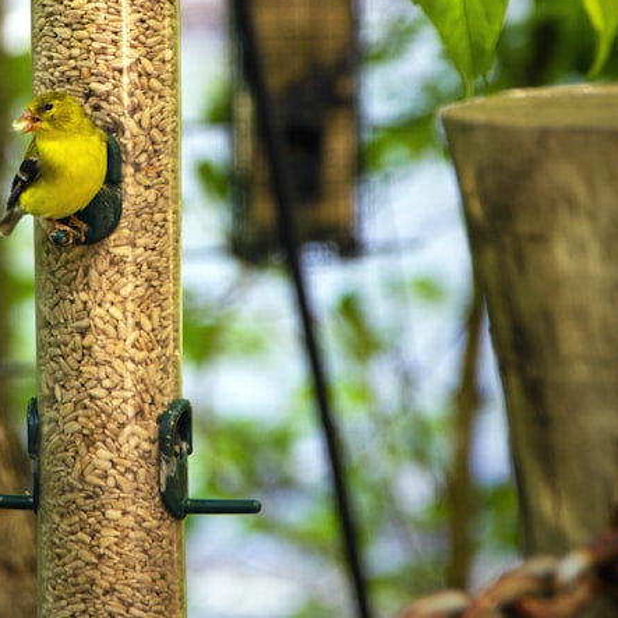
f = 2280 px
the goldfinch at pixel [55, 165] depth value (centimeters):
103
